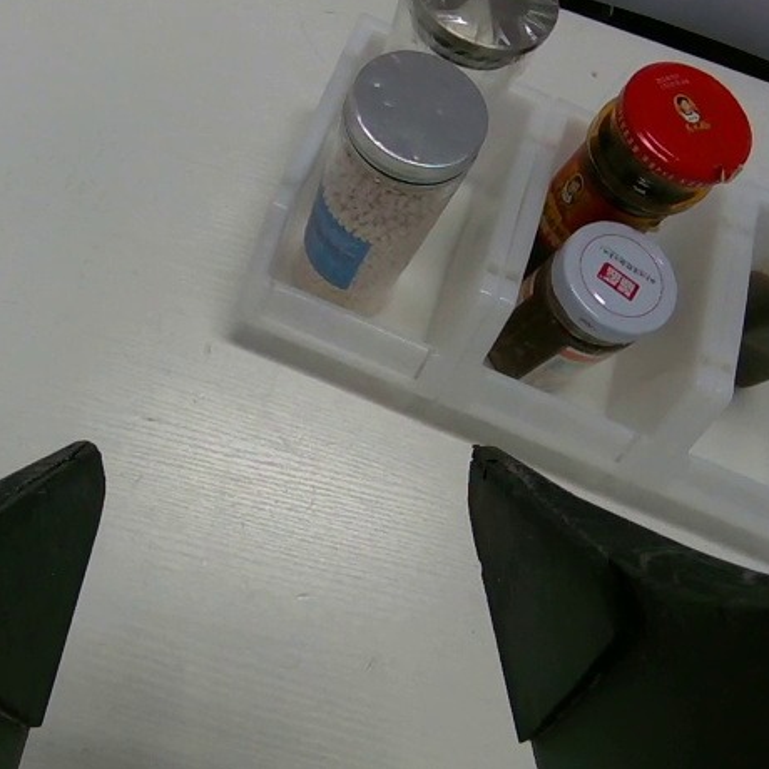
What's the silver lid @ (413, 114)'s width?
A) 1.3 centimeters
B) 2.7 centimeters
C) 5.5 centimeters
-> C
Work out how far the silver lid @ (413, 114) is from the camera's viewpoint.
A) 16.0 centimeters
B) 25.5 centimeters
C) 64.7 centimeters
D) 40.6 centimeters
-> B
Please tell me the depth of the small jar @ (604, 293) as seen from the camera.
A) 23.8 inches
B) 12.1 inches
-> B
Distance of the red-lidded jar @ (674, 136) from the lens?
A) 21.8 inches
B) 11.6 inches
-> B
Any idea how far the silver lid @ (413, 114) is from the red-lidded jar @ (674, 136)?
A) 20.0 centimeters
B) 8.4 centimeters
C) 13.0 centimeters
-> C
